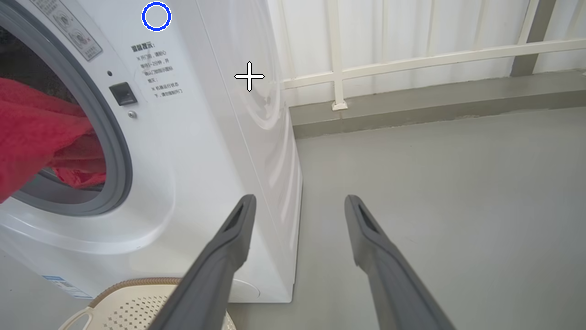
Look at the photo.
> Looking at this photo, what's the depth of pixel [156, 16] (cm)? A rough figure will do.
17
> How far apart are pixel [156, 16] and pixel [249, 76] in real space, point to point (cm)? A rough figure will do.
15
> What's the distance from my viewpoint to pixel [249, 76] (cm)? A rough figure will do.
32
